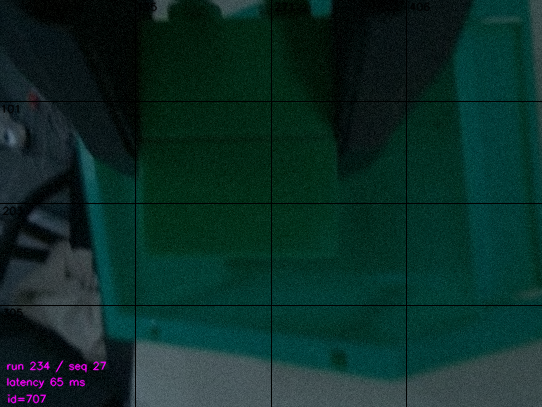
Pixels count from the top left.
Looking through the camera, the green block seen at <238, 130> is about 7.7 cm away.
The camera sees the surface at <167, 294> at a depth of 25.1 cm.
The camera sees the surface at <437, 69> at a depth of 6.2 cm.
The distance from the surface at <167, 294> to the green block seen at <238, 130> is 19.1 cm.
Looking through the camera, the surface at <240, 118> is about 7.7 cm away.
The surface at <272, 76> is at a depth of 7.7 cm.
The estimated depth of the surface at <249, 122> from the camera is 7.7 cm.
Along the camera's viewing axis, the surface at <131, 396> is 37.5 cm out.
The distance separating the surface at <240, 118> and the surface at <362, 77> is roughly 2.3 cm.
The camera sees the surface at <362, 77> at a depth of 6.2 cm.
